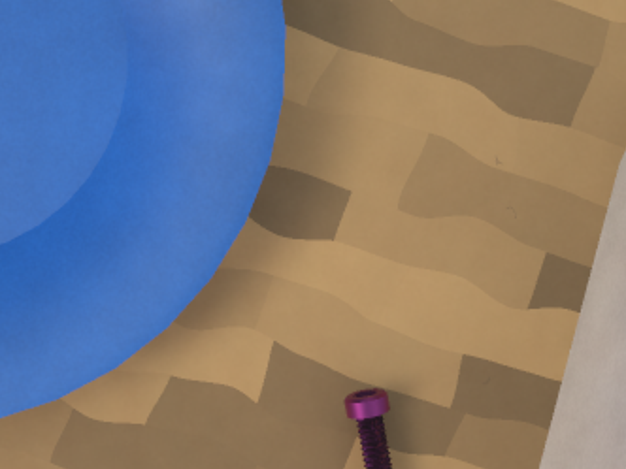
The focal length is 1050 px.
Question: How far into the scene is the surface at column 34, row 121, counting from the camera?
(1) 39.4 cm (2) 21.7 cm
Answer: 2

Question: What distance separates the surface at column 498, row 21 from the camera?
(1) 89.3 cm (2) 44.2 cm (3) 21.9 cm
Answer: 3

Question: What's the length of the vector from the surface at column 34, row 121 to the surface at column 181, row 19?
(1) 3.8 cm (2) 2.5 cm (3) 1.6 cm (4) 5.8 cm
Answer: 1

Question: How much distance separates the camera from the surface at column 131, row 36?
(1) 21.5 cm (2) 41.0 cm
Answer: 1

Question: Is the surface at column 508, row 434 at less than 9.4 cm from the camera?
(1) Yes (2) No
Answer: 2

